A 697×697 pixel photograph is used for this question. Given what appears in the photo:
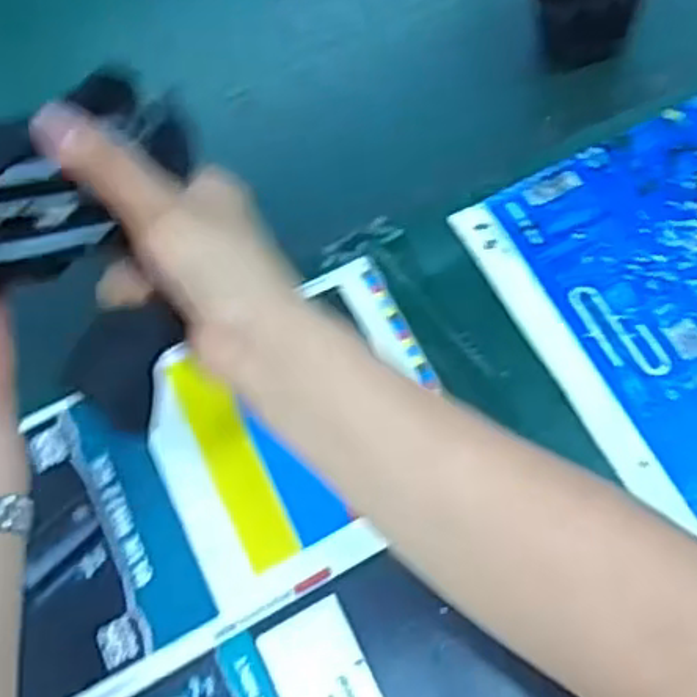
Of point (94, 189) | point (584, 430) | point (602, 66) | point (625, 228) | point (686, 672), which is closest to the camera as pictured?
point (686, 672)

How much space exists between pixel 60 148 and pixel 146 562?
211 mm

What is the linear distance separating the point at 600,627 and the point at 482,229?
25.6 centimetres

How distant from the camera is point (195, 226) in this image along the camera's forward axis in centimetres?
39.8

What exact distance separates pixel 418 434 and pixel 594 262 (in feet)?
0.67

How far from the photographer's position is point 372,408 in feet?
1.19

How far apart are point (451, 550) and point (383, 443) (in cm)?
4.9

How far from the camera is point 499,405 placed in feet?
1.55

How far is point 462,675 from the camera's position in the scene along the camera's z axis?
42.5 cm

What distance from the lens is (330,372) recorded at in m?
0.37

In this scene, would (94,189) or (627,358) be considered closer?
(94,189)

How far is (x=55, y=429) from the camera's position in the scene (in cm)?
50.8

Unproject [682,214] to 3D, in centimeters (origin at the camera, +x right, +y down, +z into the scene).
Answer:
(19.9, -8.0, 50.6)

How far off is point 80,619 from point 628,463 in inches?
11.04

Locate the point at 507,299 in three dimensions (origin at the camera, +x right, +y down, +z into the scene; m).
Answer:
(0.092, -0.029, 0.501)

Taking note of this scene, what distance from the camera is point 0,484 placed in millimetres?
388

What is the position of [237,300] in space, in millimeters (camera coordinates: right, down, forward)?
(-44, -21, 386)

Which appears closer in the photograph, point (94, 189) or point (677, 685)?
point (677, 685)

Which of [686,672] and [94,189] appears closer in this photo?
[686,672]

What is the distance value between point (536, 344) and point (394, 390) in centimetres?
15.0

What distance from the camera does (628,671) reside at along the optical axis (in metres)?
0.33

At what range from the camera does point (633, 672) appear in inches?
12.89

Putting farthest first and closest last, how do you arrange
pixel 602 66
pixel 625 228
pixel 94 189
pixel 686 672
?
pixel 602 66
pixel 625 228
pixel 94 189
pixel 686 672
